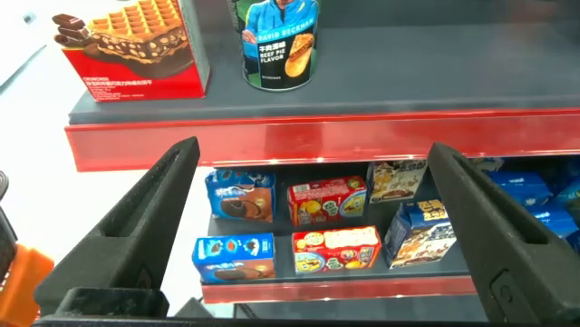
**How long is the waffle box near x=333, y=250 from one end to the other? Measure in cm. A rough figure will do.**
14 centimetres

